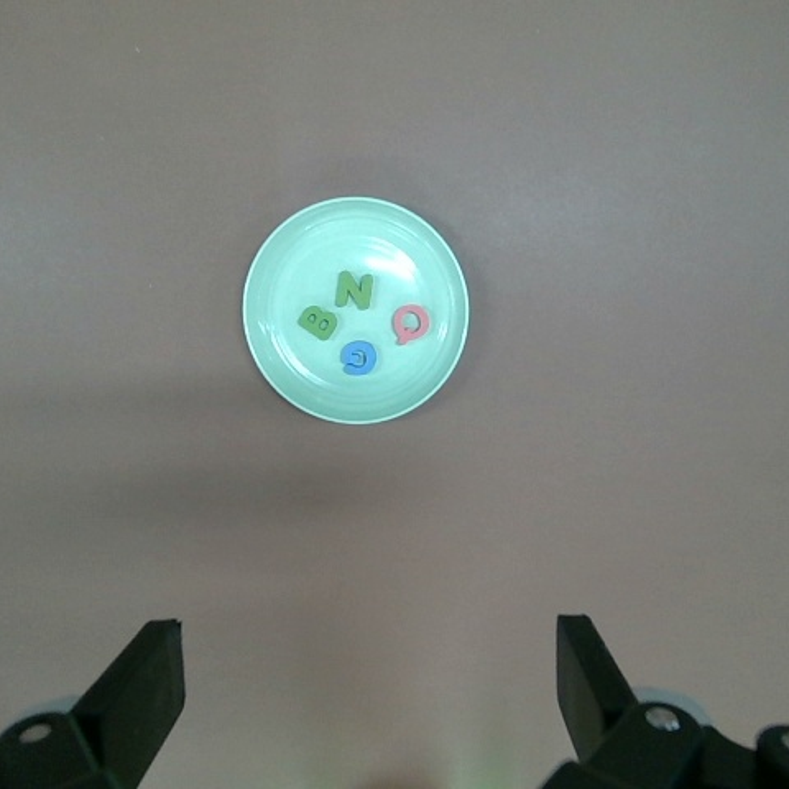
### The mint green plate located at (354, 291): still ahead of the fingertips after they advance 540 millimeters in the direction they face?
No.

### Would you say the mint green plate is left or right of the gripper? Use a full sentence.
The mint green plate lies to the gripper's left.

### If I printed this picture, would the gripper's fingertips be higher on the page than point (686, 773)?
Yes.

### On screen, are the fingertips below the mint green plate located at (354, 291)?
Yes.

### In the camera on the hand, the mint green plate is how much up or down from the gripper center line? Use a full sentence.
In the wrist view, the vertical jog that puts the tool tip in line with the mint green plate is 106 millimeters up.

